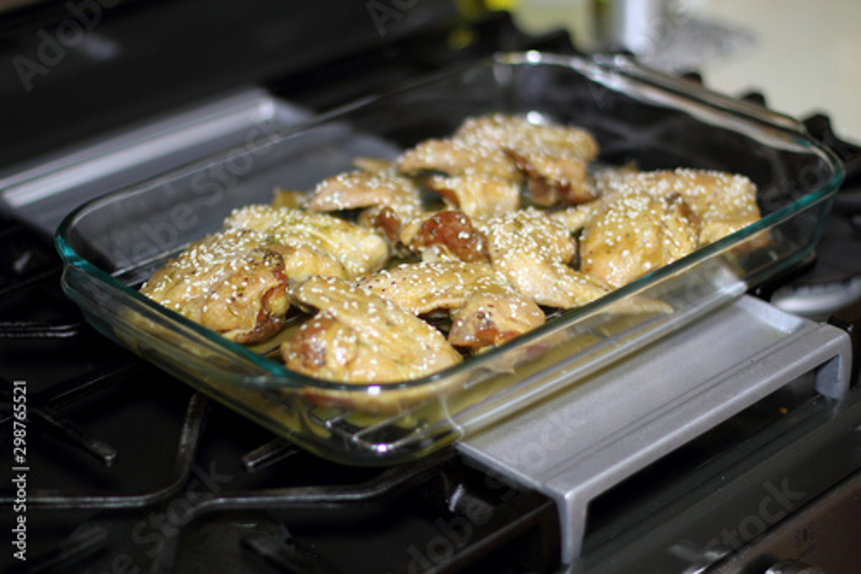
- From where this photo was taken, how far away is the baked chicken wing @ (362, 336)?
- 68.3 cm
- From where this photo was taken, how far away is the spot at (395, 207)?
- 81.6 cm
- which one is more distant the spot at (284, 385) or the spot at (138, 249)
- the spot at (138, 249)
